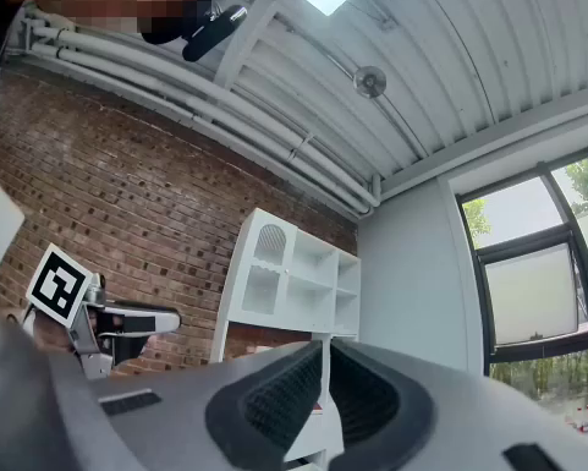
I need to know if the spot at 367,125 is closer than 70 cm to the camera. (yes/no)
no
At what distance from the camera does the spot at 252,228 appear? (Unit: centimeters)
109 cm, roughly.
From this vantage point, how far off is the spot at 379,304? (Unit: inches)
The camera is 60 in from the spot at 379,304.
